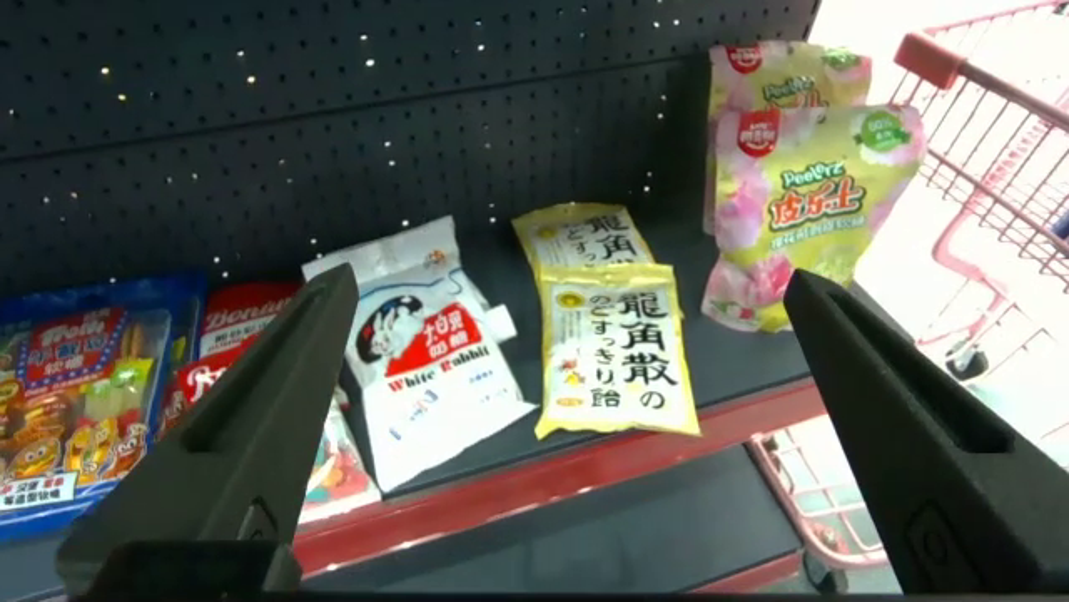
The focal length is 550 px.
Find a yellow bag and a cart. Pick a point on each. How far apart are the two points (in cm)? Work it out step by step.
Yellow bag: pixel (613, 358), depth ≈ 47.5 cm
Cart: pixel (996, 119), depth ≈ 44.3 cm
Difference across the image ≈ 36.7 cm
Depth difference = 47.5 − 44.3 = 3.2 cm
Straight-line distance = √(difference across the image² + depth difference²) = √(36.7² + 3.2²) = 36.8 cm
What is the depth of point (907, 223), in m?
0.551
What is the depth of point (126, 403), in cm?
44.3
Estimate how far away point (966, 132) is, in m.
0.482
